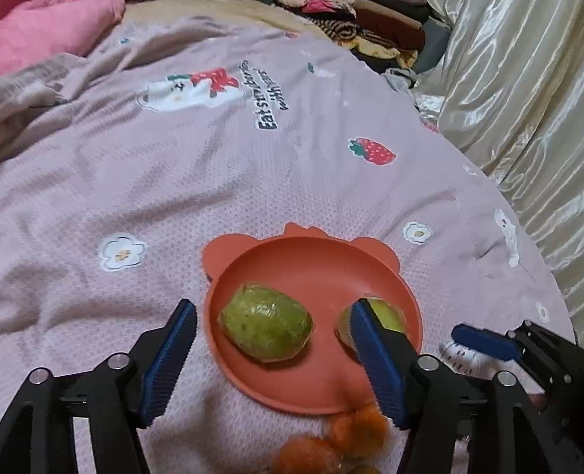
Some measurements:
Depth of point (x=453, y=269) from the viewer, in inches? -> 10.6 inches
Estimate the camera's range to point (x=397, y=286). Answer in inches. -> 8.7 inches
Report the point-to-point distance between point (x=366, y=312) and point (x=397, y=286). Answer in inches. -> 5.1 inches
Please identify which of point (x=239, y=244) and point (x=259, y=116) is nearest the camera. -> point (x=239, y=244)
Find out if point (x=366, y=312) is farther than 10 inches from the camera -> no
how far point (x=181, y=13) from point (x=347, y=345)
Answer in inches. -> 43.9 inches
